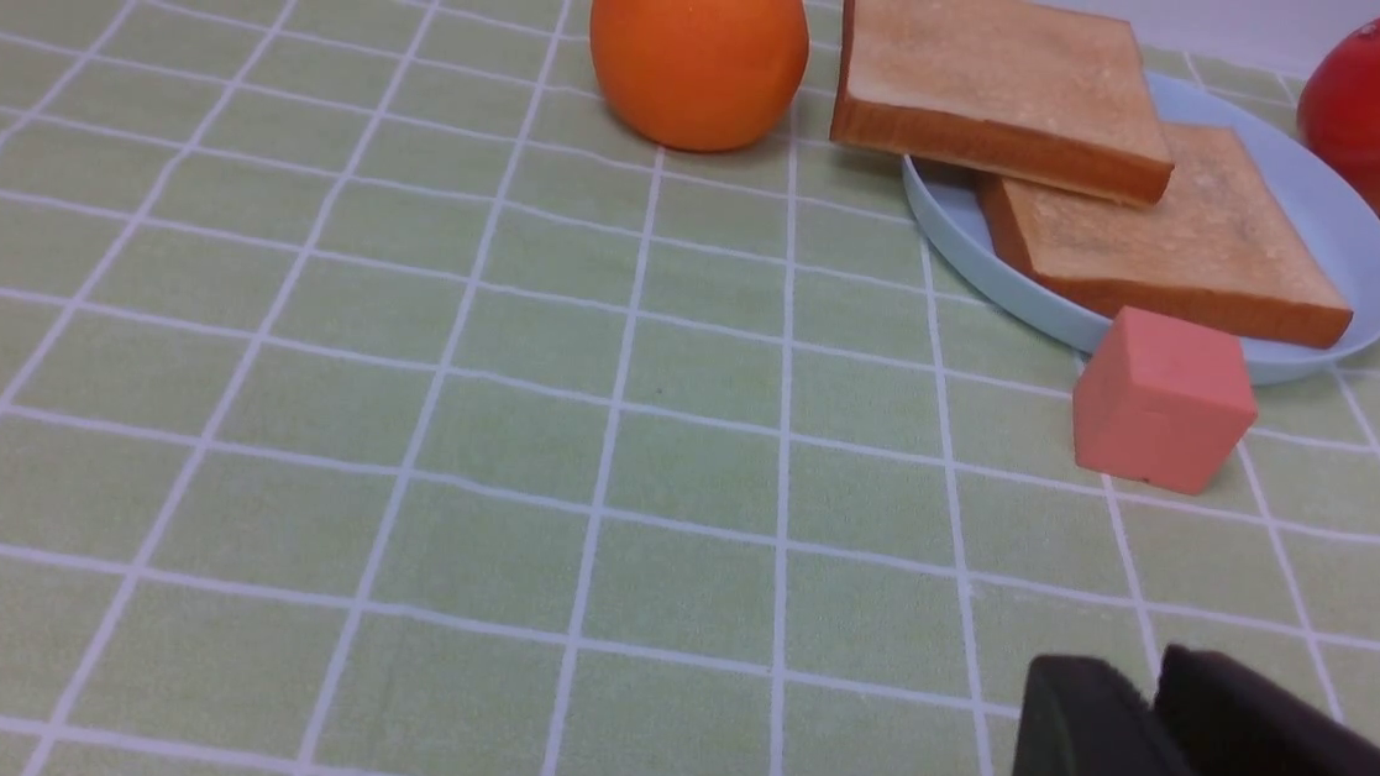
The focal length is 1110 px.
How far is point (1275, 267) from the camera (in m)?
0.386
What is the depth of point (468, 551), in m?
0.264
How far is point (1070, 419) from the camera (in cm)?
34.0
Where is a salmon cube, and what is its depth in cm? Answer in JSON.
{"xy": [1159, 396], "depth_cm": 30.3}
